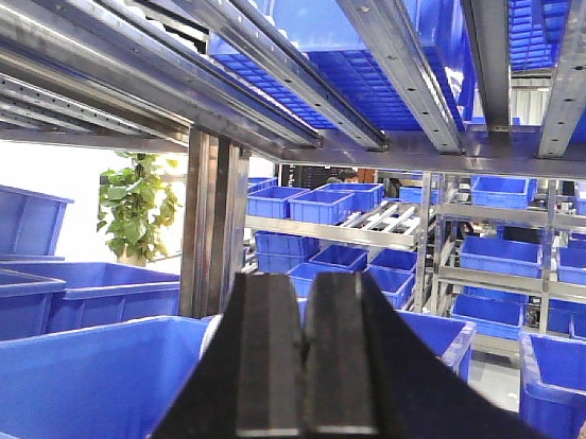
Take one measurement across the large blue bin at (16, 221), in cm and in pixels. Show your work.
Real size ≈ 16.2 cm
Edge pixels: (16, 189), (16, 253)
Size in pixels = 253 − 189 = 64 px
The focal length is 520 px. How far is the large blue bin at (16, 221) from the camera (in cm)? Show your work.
Depth = focal length × real size ÷ size in pixels = 520 × 16.2 ÷ 64 = 131.6 cm
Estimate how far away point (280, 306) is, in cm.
10.4
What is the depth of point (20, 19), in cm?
52.8
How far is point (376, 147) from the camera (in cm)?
100.5
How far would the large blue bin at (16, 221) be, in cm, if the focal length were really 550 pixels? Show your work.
Depth = focal length × real size ÷ size in pixels = 550 × 16.2 ÷ 64 = 139.2 cm
